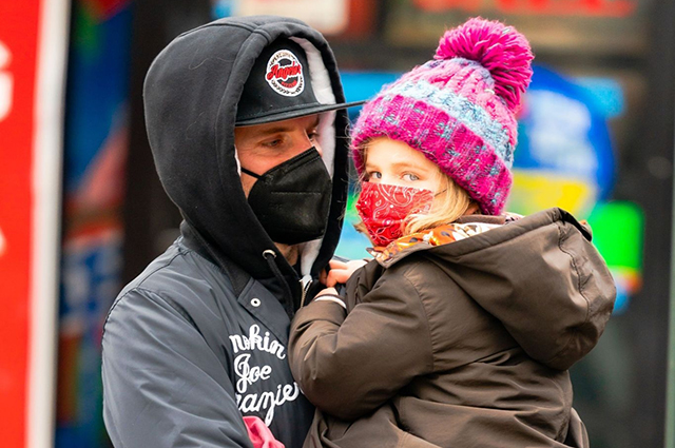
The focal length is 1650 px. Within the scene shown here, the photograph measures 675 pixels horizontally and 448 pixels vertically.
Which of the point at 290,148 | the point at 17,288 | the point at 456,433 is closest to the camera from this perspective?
the point at 456,433

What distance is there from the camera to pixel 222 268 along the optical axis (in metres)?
4.43

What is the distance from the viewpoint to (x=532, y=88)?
381 inches

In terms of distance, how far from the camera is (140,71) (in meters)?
9.98

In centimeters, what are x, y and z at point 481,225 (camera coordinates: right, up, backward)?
(36, 0, -409)

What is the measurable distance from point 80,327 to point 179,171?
5.45 meters

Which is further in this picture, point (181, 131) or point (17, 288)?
point (17, 288)

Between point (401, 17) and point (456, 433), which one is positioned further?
point (401, 17)

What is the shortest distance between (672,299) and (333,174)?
4.06 m

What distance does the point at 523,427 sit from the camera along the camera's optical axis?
3807mm

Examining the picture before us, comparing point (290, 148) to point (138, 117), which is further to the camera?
point (138, 117)

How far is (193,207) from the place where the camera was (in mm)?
4469

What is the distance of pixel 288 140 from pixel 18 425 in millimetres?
4609

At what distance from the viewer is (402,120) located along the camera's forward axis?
168 inches

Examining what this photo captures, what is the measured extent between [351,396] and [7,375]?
523cm

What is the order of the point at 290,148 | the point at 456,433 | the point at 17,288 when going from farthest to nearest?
the point at 17,288
the point at 290,148
the point at 456,433

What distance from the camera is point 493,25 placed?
15.0 feet

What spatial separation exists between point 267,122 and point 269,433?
940mm

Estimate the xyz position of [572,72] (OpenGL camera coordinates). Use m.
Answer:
(1.37, 0.89, -9.65)

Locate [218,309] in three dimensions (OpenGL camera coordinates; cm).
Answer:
(-30, -21, -414)

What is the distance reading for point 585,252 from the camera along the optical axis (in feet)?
13.8

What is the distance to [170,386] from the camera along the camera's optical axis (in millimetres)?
3736

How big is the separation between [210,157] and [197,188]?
0.42 feet
